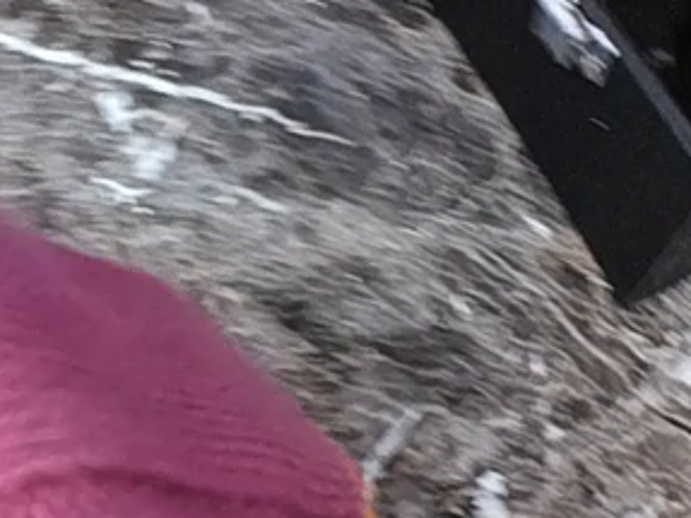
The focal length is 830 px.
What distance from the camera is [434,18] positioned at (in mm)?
315

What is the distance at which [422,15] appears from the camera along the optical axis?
0.316 metres

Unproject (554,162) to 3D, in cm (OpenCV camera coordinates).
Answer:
(7.0, -3.3, 27.1)

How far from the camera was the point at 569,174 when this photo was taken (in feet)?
0.866

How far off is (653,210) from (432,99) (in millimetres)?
102

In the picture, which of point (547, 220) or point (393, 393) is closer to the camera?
point (393, 393)

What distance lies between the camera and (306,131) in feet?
0.947

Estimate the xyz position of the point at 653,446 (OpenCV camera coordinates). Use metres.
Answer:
(0.096, 0.057, 0.240)

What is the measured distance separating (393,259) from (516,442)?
0.070 meters

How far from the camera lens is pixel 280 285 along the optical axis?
0.261 metres

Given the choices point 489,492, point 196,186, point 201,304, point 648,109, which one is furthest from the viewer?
point 196,186

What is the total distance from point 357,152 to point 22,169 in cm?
11.9

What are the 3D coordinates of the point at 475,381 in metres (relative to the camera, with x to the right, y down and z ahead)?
(0.040, 0.037, 0.248)

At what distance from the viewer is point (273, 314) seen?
0.256 meters

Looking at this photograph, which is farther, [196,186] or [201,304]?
[196,186]

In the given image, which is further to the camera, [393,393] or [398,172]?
[398,172]

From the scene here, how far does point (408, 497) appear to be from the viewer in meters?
0.232

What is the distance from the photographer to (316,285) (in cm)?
26.1

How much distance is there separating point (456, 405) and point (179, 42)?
17.2 cm

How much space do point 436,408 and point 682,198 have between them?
0.310ft

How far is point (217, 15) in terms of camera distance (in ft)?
1.029

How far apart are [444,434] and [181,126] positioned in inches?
5.56

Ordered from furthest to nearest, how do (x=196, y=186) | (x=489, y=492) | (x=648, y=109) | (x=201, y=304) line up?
(x=196, y=186), (x=201, y=304), (x=489, y=492), (x=648, y=109)
